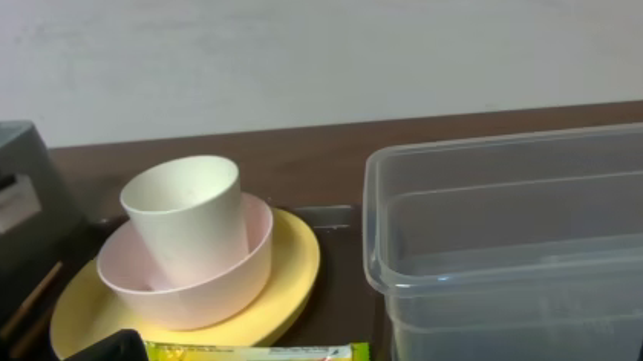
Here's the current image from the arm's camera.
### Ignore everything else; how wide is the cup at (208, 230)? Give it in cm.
6.8 centimetres

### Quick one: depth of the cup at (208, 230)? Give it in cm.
30.9 centimetres

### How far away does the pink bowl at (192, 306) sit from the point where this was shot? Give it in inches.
12.4 inches

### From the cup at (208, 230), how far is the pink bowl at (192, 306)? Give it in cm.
5.1 centimetres

